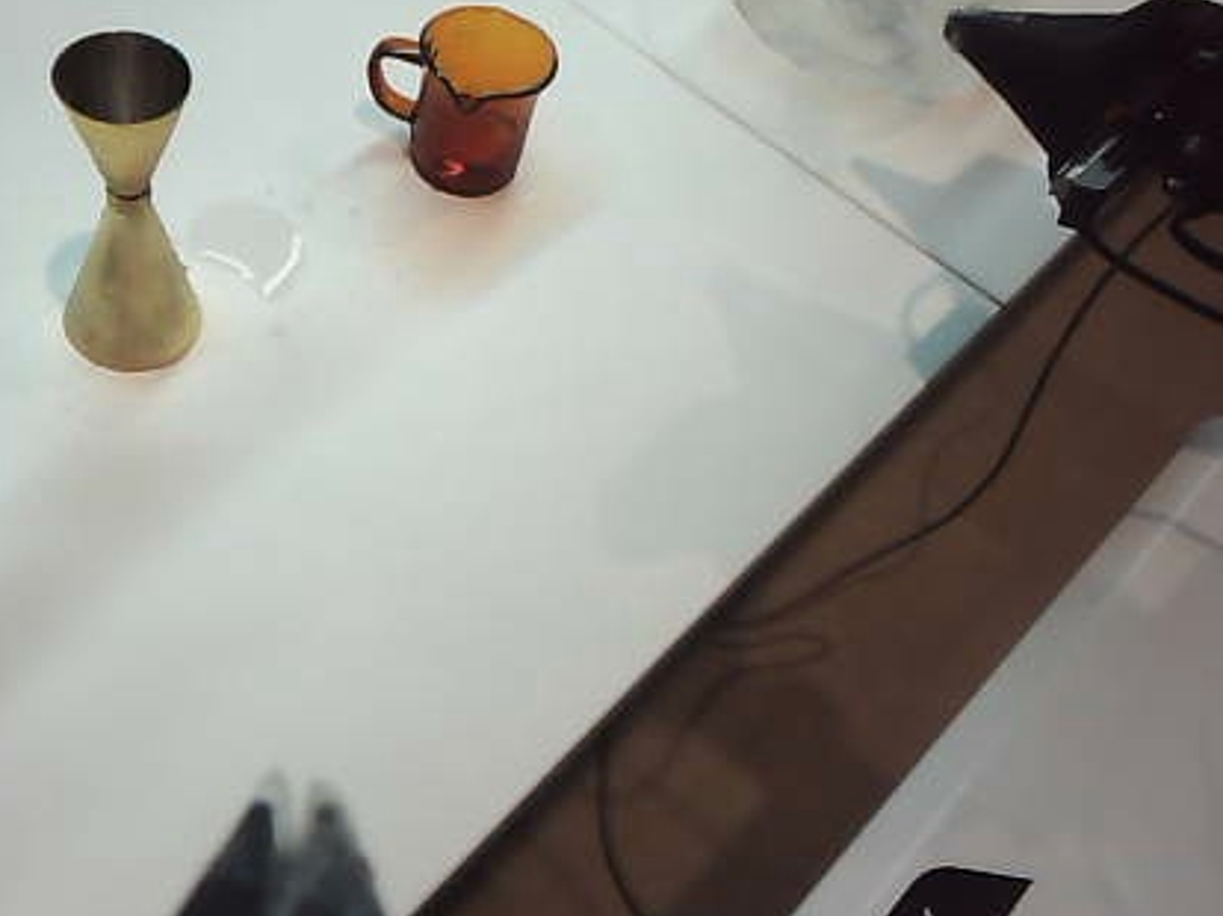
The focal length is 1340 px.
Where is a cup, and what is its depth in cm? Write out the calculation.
Location: (485, 60)
Edges: (433, 20), (519, 165)
Apparent size = √((519 - 433)² + (165 - 20)²) = 169 px
Physical size ≈ 7.2 cm
Depth = focal length · physical size / apparent size = 1340 · 7.2 / 169 = 57.1 cm
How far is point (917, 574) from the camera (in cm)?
127.9
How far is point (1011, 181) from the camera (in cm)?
64.9
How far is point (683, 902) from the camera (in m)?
1.049
